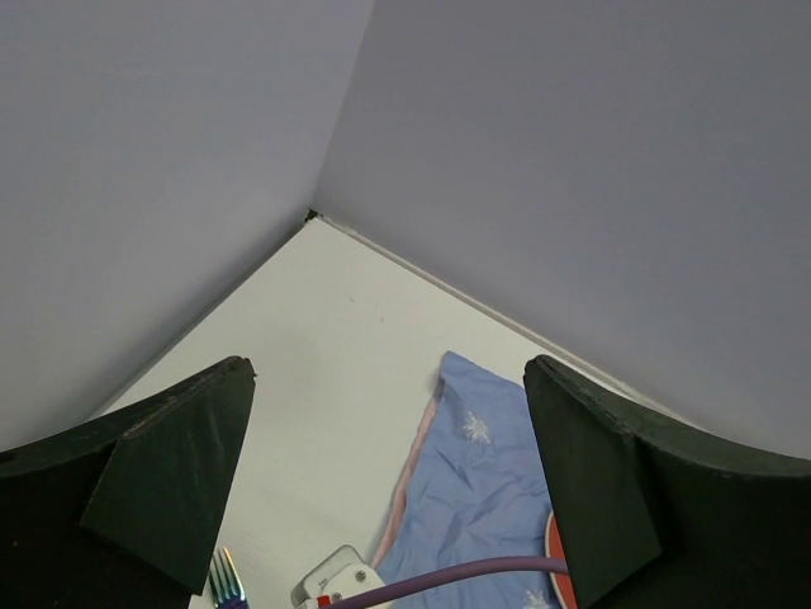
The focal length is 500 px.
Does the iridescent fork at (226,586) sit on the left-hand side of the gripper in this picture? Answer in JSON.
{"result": true}
